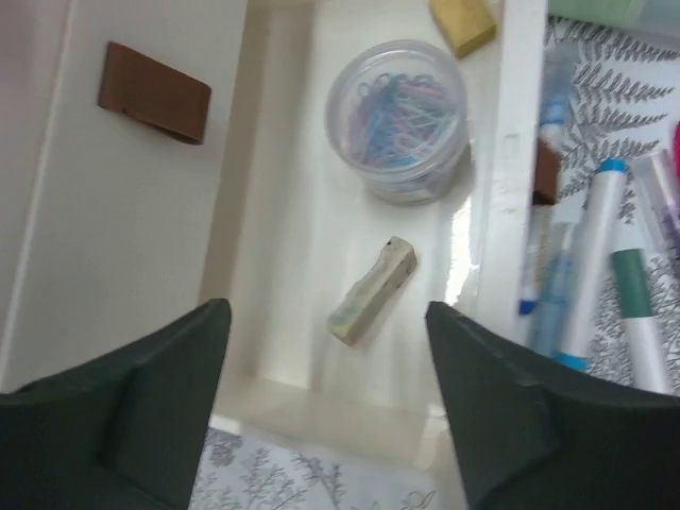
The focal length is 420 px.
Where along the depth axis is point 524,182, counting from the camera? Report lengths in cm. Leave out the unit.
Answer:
14.0
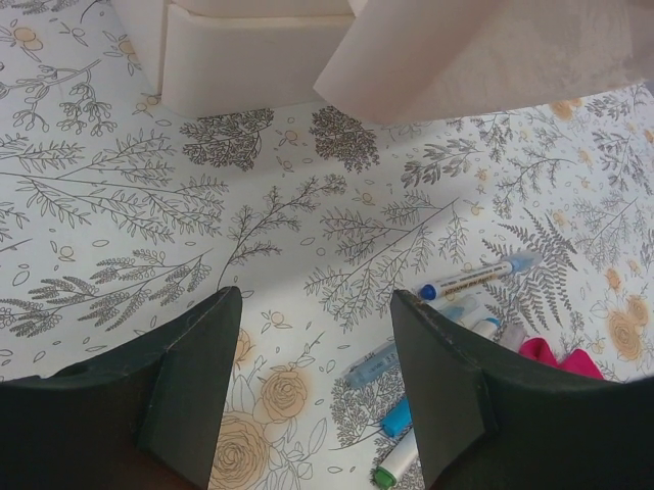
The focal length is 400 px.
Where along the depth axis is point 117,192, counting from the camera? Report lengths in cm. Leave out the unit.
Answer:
23.1
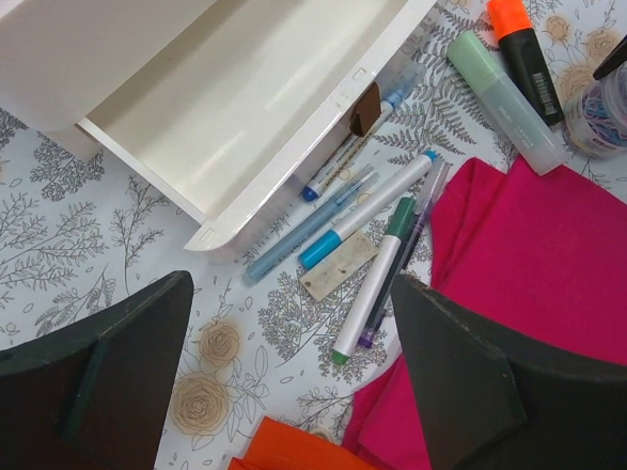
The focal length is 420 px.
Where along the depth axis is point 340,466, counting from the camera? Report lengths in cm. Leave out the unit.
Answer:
25.0
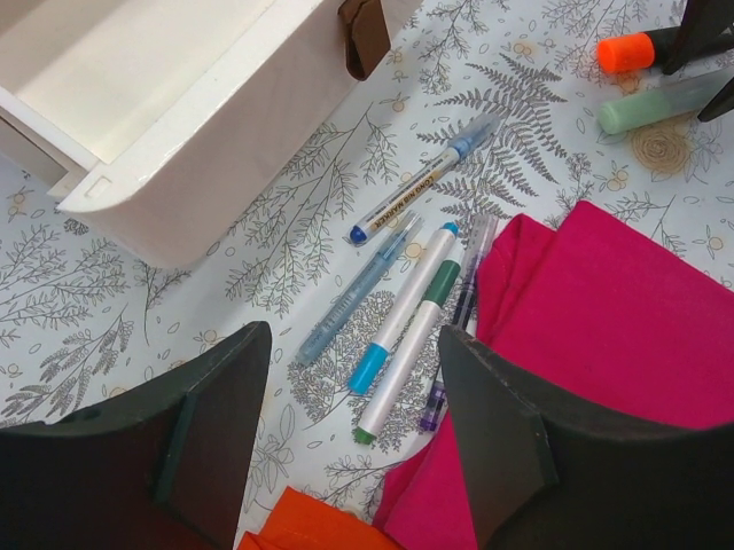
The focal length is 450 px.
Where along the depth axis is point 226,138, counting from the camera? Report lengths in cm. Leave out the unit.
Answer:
16.6
